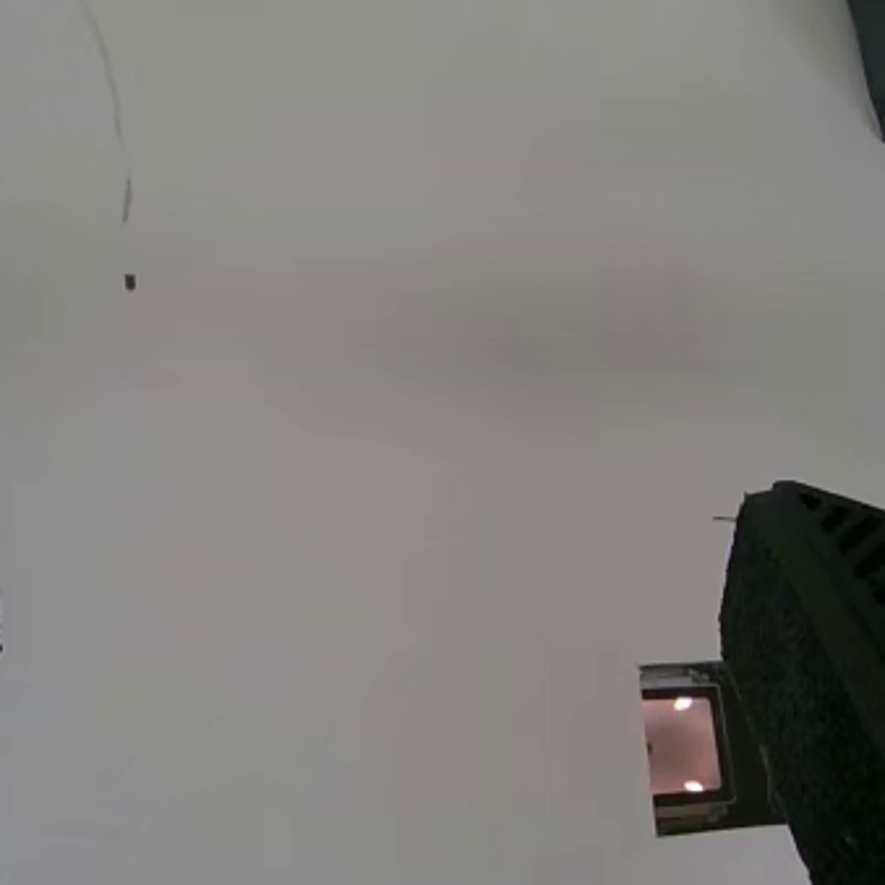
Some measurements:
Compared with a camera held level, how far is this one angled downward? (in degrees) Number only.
67
